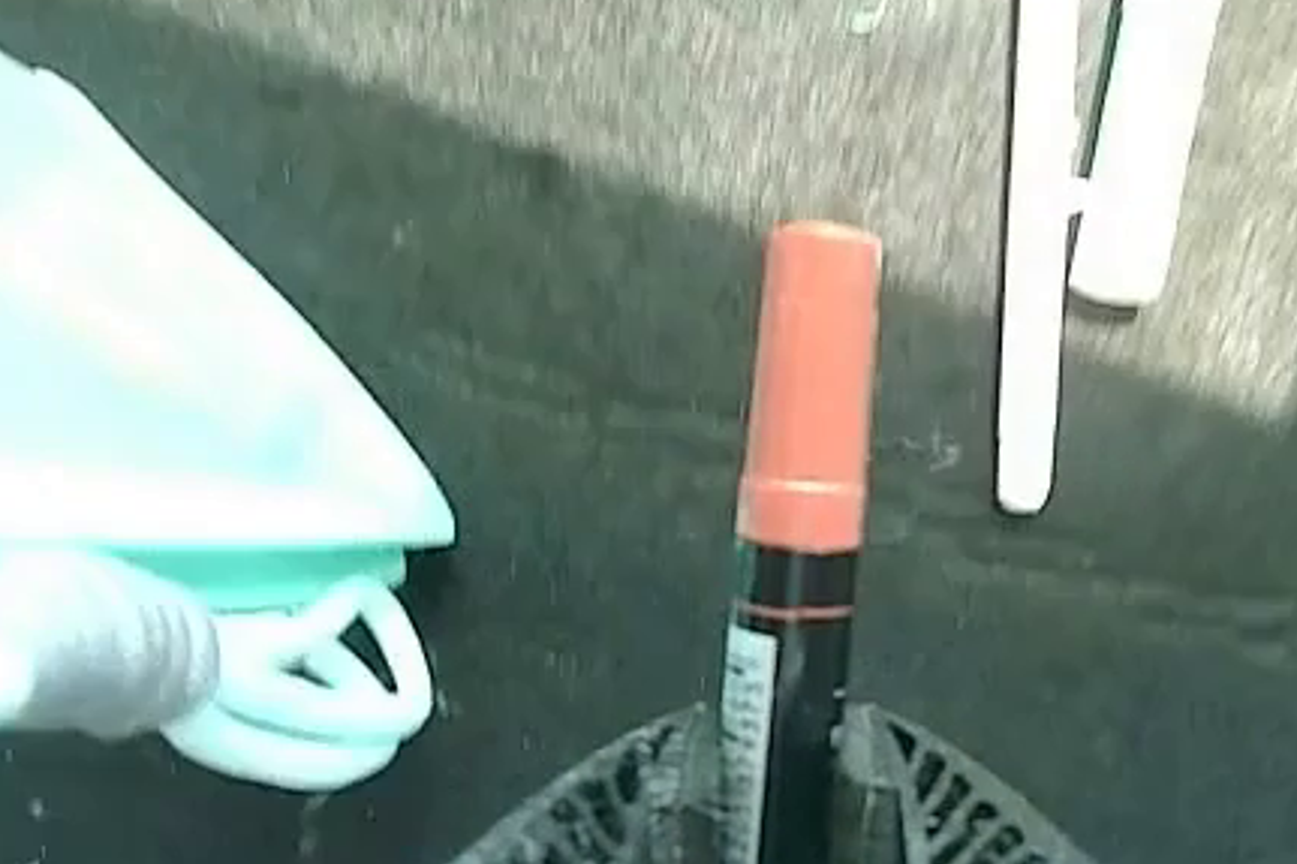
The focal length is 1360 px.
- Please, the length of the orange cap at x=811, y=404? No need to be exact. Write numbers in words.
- three centimetres
